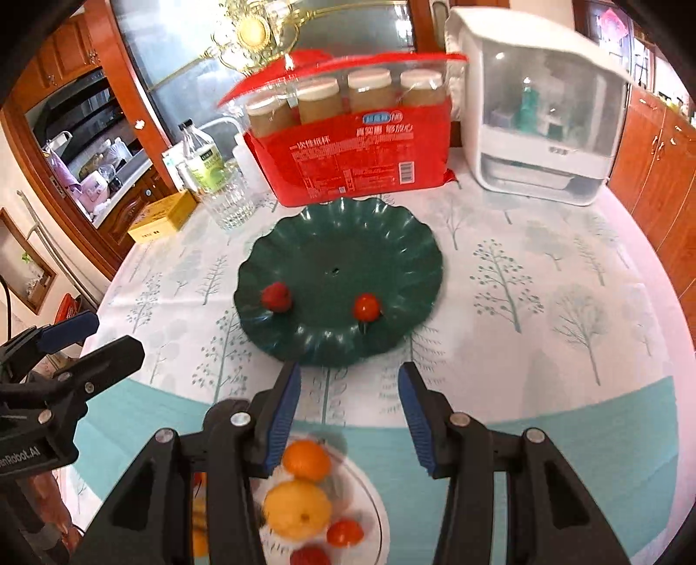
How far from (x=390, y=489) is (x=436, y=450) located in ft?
0.53

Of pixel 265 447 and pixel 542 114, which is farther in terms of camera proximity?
pixel 542 114

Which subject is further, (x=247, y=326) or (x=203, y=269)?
(x=203, y=269)

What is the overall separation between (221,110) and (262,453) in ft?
1.28

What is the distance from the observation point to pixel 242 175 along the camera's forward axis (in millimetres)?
425

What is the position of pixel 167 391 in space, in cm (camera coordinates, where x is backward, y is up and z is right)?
(-26.7, -11.9, -23.3)

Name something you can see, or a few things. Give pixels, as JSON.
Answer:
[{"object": "clear plate", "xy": [369, 491]}]

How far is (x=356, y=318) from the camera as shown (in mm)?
264

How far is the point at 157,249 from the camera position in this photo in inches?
18.21

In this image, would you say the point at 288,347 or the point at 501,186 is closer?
the point at 288,347

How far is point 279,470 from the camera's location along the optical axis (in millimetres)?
202

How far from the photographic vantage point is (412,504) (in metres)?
0.17

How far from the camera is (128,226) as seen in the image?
104.4cm

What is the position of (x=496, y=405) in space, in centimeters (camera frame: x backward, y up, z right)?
(-19.9, -9.6, 13.3)

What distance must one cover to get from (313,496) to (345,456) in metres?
0.05

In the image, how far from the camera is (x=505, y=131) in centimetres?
25.3

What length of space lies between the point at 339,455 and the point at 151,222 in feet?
1.91

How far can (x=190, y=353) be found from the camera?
293 millimetres
